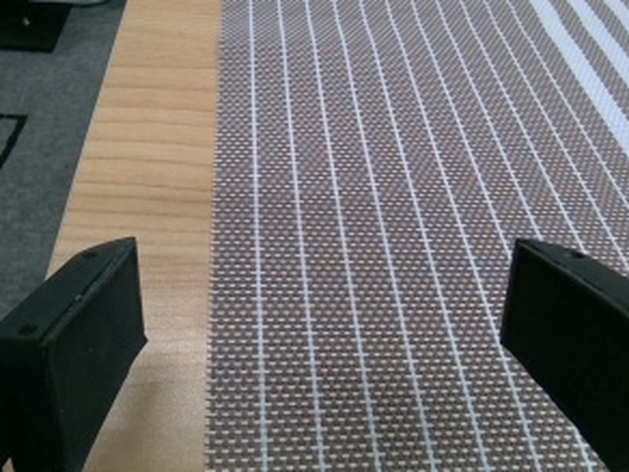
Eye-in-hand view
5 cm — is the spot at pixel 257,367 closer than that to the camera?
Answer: no
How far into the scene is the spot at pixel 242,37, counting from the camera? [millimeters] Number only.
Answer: 189
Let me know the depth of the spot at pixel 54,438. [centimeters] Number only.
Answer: 6
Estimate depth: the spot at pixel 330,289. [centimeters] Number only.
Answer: 13
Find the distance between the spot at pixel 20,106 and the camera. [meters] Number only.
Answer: 1.02
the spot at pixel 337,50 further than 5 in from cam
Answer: yes
